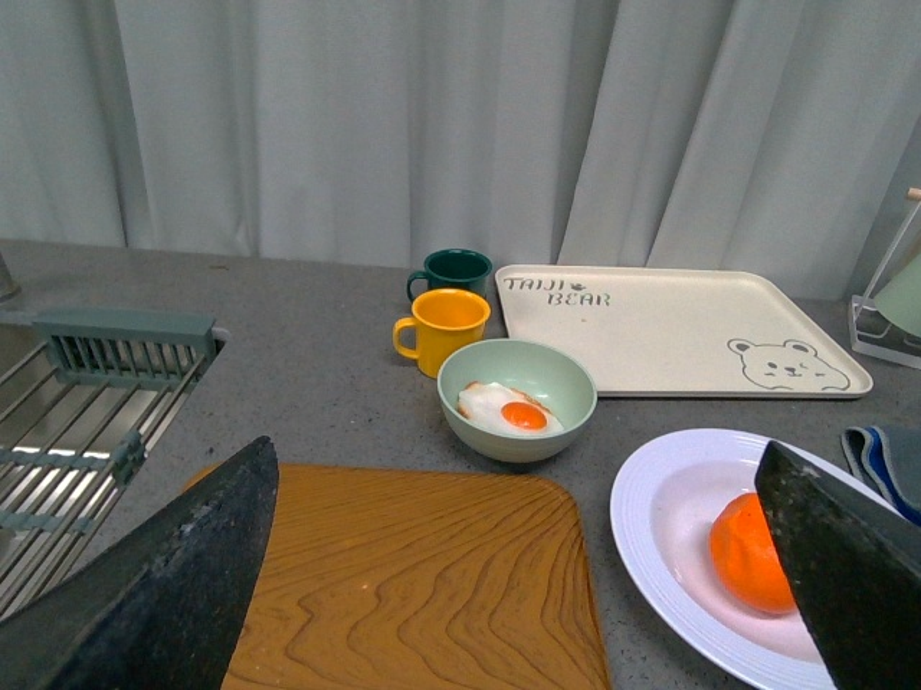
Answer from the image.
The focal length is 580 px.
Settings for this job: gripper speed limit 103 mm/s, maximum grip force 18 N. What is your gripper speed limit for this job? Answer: 103 mm/s
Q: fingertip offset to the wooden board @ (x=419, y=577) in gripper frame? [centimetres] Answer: The three-part move needed to put the fingertips on the wooden board @ (x=419, y=577) is 3.6 cm to the left, 24.6 cm down and 17.1 cm forward.
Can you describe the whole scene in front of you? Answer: I see a dark grey countertop with a brown wooden board at the front, a green bowl holding a fried egg, and a yellow and a dark green mug behind it. To the right are a white plate with an orange round item and a cream tray with a bear drawing, and to the left is a metal rack over what looks like a sink. Pale grey curtains hang behind, and two dark gripper fingers show at the lower edges.
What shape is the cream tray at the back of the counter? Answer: Rectangular with rounded corners
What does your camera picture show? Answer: It shows a kitchen-like counter with dishes, mugs, food items, a tray and a wooden board in front of a pale curtain.
